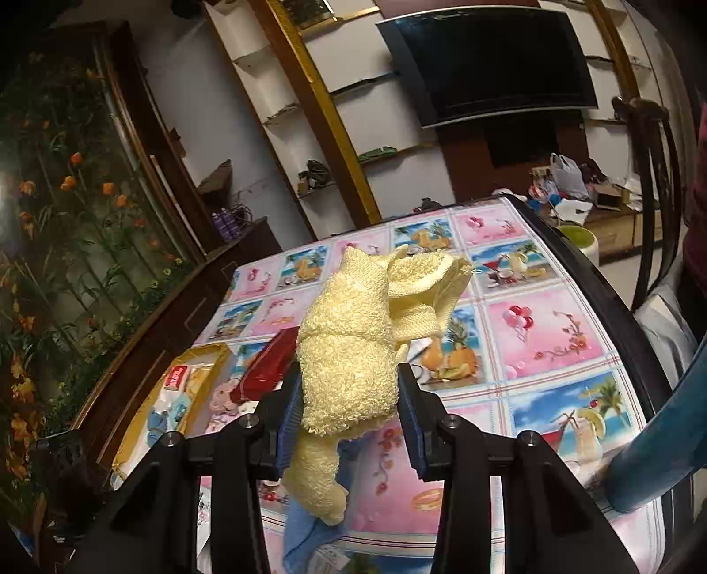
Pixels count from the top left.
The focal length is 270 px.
closer one (the spot at pixel x=429, y=404, the bench at x=553, y=336): spot at pixel x=429, y=404
estimated depth of the spot at pixel x=130, y=276 (cm): 101.8
depth to the spot at pixel x=130, y=264 (cm): 102.8
depth of the spot at pixel x=254, y=191 (cm): 170.2
depth at the spot at pixel x=407, y=126 (cm): 129.0
depth at the spot at pixel x=278, y=490 (cm): 22.4
